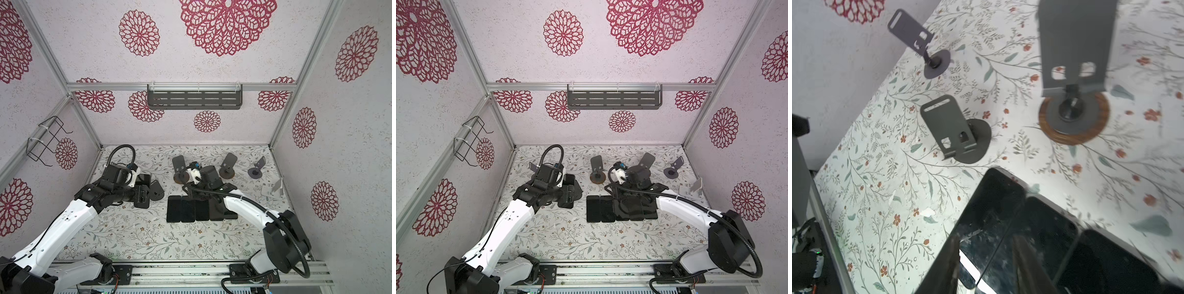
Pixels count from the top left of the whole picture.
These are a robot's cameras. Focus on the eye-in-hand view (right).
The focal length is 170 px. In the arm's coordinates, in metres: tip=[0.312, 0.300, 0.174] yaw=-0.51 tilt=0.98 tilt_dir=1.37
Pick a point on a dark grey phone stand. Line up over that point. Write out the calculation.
Dark grey phone stand: pixel (952, 125)
Going straight down, the gripper lands at: (1033, 239)
Gap right in the picture ≈ -0.085 m
Gap up in the picture ≈ 0.140 m
Picture right, in the arm's axes = (cos(yaw), sin(yaw)) = (cos(-0.51), sin(-0.51)) = (0.873, -0.488)
Picture up, in the arm's axes = (-sin(yaw), cos(yaw)) = (0.488, 0.873)
Move = gap right * picture right + gap up * picture up = -0.085 * (0.873, -0.488) + 0.140 * (0.488, 0.873) = (-0.006, 0.164) m
Target = tip + move = (0.312, 0.300) + (-0.006, 0.164) = (0.306, 0.464) m
Length of the move = sqrt((-0.006)^2 + 0.164^2) = 0.164 m
Already lined up (within 0.02 m)? 0.164 >= 0.02, so no
